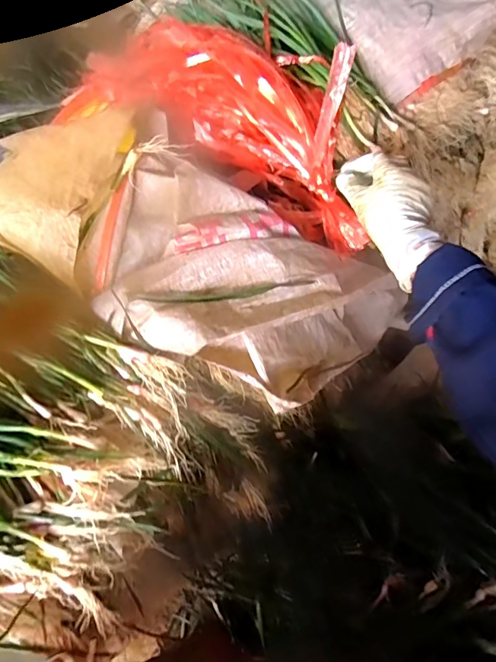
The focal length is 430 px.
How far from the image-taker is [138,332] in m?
0.516

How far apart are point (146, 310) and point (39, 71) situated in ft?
2.570

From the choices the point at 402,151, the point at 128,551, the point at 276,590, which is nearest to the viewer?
the point at 128,551

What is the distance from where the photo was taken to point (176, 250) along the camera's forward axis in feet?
1.692

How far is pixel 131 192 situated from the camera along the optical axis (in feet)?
1.733

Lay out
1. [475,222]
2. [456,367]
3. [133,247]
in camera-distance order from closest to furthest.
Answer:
[456,367]
[133,247]
[475,222]

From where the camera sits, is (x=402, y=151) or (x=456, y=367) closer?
(x=456, y=367)

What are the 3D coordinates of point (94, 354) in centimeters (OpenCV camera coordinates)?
(-18.5, 2.9, 52.4)

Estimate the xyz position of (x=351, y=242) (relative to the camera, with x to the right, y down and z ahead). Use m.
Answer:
(0.145, -0.125, 0.611)

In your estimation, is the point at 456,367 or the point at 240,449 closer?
the point at 456,367

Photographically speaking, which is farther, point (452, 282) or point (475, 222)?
point (475, 222)

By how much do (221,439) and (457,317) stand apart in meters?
0.333

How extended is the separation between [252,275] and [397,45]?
0.470 meters

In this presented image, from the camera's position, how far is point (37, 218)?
20.89 inches

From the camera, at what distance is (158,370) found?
509 millimetres

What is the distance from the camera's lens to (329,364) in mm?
638

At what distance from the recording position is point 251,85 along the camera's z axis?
589mm

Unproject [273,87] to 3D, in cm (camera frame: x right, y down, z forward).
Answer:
(3.4, -32.5, 57.8)

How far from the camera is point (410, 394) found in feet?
2.940

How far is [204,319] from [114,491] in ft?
0.744

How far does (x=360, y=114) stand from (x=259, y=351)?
0.389m

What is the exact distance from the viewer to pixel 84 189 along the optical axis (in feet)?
1.659

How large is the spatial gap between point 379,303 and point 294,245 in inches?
8.94
